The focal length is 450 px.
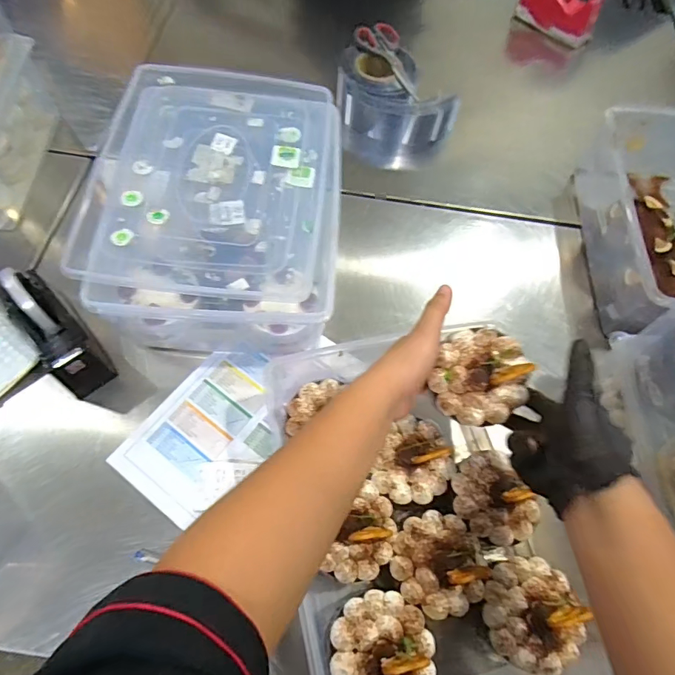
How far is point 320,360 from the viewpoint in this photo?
0.60 metres

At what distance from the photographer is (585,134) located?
2.805 ft

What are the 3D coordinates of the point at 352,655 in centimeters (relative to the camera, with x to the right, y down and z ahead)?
(1.4, 29.1, 40.9)

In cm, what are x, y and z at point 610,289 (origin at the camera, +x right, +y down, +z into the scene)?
(40.1, -7.0, 65.7)

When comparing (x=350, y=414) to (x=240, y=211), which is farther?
(x=240, y=211)

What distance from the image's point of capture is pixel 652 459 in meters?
0.45

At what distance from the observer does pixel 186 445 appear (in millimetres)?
555

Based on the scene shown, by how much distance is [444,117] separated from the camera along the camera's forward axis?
2.681ft

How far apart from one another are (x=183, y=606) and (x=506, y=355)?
34.2 cm

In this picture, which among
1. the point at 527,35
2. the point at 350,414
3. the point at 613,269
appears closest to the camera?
the point at 350,414

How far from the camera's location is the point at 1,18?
0.64 metres

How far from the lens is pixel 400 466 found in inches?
19.15

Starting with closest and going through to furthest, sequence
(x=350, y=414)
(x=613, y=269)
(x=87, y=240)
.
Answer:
(x=350, y=414) → (x=87, y=240) → (x=613, y=269)

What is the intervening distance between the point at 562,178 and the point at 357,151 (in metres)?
0.38

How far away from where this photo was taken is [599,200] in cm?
68.1

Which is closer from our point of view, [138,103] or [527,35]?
[138,103]

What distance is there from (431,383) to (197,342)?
32.4cm

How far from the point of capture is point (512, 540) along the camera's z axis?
0.47 meters

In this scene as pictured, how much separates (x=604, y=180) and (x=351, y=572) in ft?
2.11

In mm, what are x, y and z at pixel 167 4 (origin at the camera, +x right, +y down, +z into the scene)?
(-660, -1295, 1738)

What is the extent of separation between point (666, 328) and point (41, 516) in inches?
28.64

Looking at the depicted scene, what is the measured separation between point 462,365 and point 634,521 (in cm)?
18.5

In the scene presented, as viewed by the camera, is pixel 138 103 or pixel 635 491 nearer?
pixel 635 491
